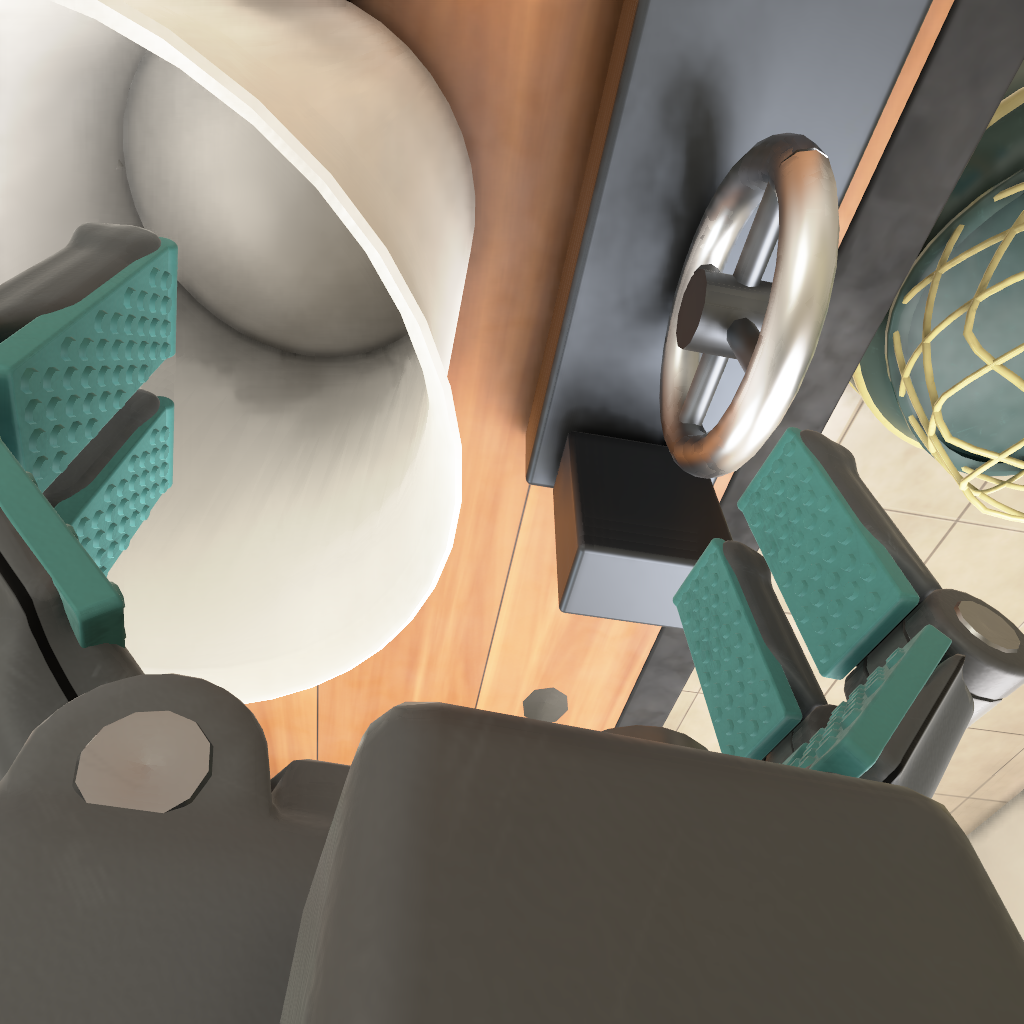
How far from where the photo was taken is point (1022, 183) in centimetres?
77.4

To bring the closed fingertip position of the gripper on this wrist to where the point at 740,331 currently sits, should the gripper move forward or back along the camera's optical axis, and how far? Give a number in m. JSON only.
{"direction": "forward", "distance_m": 0.085}

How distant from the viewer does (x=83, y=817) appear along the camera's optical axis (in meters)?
0.041

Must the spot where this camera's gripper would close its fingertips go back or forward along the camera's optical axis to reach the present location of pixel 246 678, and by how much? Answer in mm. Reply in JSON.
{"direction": "forward", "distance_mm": 69}

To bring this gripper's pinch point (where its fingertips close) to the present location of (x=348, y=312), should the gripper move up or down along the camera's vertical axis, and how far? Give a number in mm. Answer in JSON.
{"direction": "up", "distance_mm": 91}

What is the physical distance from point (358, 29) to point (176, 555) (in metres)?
0.195

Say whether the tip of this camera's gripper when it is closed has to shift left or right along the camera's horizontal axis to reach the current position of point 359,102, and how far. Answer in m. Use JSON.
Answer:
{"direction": "left", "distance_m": 0.033}

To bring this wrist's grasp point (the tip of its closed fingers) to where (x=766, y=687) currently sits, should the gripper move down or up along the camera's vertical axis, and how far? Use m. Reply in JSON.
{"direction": "down", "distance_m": 0.043}

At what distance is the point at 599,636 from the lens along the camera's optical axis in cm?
50.8

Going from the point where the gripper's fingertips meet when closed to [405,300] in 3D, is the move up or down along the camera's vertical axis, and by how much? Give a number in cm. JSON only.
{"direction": "up", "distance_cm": 2.7}

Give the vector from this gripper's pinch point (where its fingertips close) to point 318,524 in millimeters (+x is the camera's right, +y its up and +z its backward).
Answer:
(-62, -16, -110)

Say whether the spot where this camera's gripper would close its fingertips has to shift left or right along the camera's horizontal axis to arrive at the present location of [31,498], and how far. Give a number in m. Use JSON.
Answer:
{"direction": "left", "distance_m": 0.036}

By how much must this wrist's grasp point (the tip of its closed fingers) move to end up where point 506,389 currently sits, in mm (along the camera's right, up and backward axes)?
(5, 57, -247)

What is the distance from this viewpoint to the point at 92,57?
246mm

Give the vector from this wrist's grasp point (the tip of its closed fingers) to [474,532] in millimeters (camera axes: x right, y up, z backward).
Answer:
(-17, -25, -312)

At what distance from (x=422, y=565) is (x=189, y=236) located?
25.2 cm

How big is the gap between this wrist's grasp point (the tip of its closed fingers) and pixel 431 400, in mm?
19

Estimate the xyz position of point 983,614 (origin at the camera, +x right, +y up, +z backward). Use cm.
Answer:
(6.7, -1.5, -9.7)

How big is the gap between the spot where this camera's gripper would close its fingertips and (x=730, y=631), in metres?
0.062

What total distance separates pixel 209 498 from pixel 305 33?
0.527 feet
